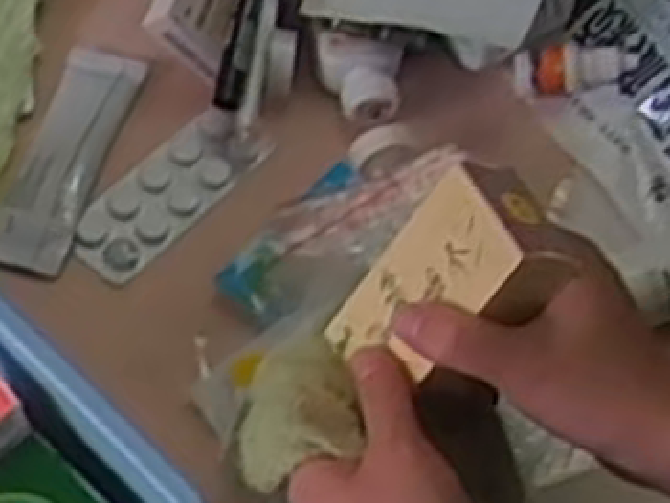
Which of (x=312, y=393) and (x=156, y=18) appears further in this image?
(x=156, y=18)

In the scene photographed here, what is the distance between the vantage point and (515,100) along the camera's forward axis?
735mm

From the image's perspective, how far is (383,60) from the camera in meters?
0.71

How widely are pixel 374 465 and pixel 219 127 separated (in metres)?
0.28

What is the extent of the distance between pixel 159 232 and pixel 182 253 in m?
0.03

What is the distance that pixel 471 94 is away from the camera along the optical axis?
2.428 feet

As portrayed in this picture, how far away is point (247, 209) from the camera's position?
0.68 m

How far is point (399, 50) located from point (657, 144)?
0.470ft

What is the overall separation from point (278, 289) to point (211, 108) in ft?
0.35

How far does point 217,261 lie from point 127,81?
13.2 cm

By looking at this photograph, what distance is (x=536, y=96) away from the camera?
73.2 centimetres

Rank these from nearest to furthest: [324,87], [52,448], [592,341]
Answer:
[592,341] → [52,448] → [324,87]

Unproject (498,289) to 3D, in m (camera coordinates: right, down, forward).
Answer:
(0.058, 0.014, 0.477)

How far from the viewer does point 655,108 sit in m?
0.71

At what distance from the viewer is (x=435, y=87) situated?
74.1 cm

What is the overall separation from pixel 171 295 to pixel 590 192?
0.725ft

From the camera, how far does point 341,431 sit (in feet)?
1.64

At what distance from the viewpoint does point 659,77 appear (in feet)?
2.35

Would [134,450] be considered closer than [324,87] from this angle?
Yes

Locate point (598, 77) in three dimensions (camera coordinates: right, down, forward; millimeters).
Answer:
(140, -92, 724)

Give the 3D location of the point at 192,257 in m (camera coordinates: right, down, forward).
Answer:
(-0.070, 0.003, 0.667)

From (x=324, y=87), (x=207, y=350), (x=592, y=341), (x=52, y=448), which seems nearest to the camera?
(x=592, y=341)

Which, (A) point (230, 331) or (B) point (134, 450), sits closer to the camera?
(B) point (134, 450)
